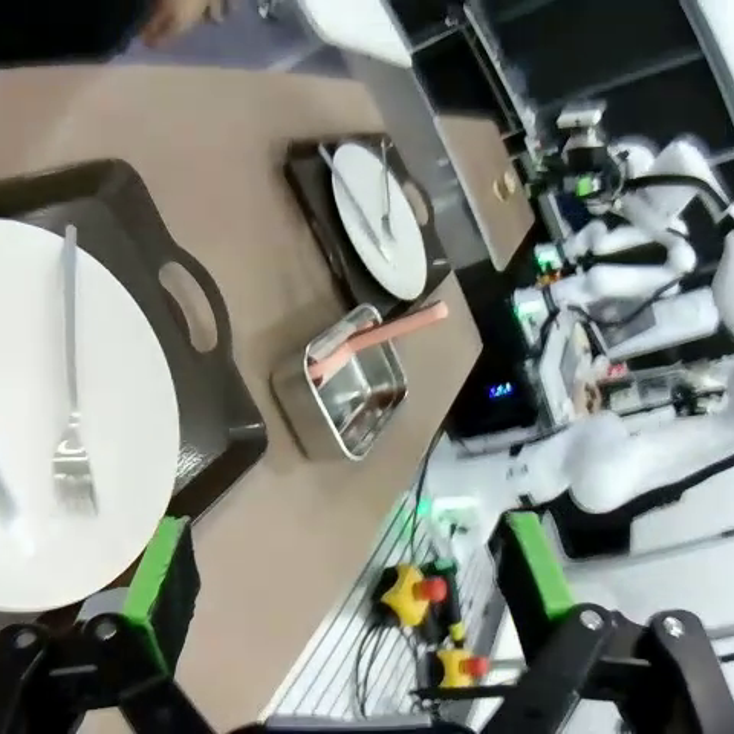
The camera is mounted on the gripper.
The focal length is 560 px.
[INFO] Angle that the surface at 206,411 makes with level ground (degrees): 2
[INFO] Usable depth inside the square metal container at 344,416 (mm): 53
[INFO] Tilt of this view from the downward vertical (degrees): 61
